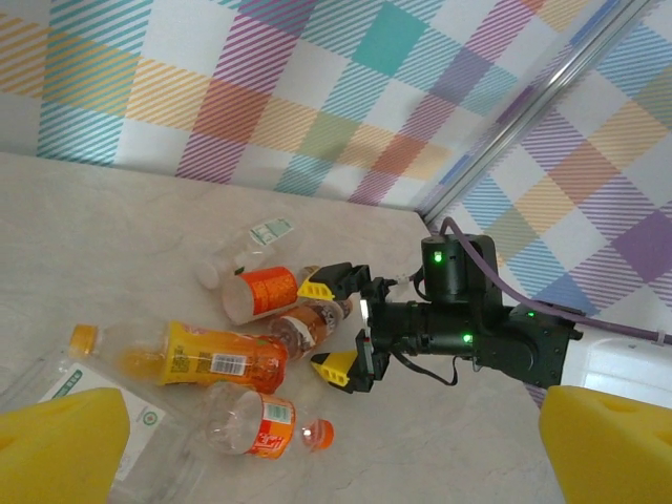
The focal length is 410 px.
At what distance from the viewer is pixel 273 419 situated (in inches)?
15.21

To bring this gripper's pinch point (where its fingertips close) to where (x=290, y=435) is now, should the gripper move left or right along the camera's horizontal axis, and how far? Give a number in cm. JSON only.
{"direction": "left", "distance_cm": 3.9}

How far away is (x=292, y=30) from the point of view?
519mm

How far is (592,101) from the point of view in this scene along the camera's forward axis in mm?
744

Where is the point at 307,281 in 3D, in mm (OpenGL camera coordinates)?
(-26, -33, -475)

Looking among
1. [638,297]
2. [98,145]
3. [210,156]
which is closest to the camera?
[98,145]

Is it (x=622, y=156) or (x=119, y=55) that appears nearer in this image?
(x=119, y=55)

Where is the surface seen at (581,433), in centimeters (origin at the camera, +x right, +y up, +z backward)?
(4.9, -3.5, -7.9)

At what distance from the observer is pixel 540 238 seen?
31.86 inches

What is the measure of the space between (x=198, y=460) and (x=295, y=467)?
12.4 centimetres

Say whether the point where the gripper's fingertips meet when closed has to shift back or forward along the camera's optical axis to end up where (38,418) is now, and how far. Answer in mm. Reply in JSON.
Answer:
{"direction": "back", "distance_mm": 19}

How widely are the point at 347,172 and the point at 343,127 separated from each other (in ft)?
0.361

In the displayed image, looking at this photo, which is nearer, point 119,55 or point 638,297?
point 119,55

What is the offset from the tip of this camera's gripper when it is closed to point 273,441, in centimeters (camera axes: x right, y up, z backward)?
(-5.4, -14.2, -29.3)

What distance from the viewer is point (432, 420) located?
57.6 centimetres

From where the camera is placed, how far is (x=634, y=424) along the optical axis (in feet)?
0.230

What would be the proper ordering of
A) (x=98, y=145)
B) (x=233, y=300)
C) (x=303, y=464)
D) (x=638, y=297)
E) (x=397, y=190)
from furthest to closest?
(x=397, y=190) → (x=638, y=297) → (x=98, y=145) → (x=233, y=300) → (x=303, y=464)

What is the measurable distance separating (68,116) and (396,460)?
0.580 meters

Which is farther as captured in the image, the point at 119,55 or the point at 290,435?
the point at 119,55

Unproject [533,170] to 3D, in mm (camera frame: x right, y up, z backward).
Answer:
(410, 166, -823)

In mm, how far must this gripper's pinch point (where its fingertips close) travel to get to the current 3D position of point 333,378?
415

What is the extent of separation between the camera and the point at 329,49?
1.837ft

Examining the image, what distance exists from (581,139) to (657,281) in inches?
11.16

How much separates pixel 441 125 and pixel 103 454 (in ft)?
2.584

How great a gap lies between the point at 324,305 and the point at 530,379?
252 millimetres

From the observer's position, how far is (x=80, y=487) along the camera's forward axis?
3.03 inches

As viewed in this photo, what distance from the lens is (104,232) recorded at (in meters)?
0.494
